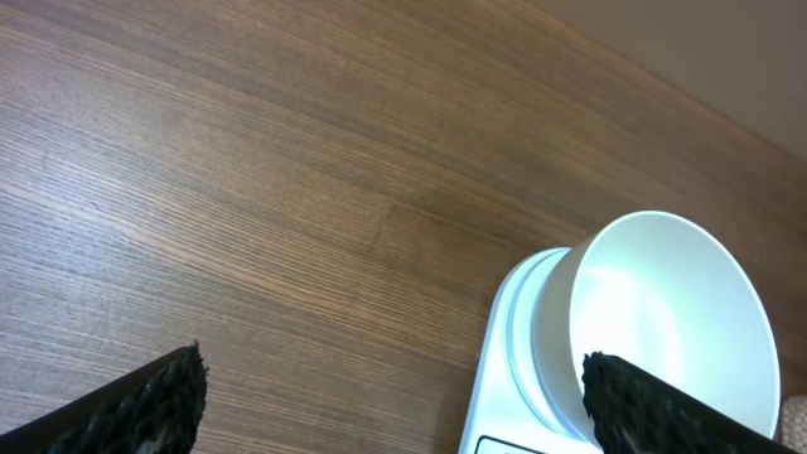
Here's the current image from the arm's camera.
Input: What's the camera's distance to the bowl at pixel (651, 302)? No need to be exact.
Output: 322 mm
Input: how far is the scale at pixel (513, 426) off the gripper line vertically in the hand cam
No need to be exact.
Output: down by 177 mm
Input: is the scale at pixel (513, 426) on the gripper's right side
Output: yes
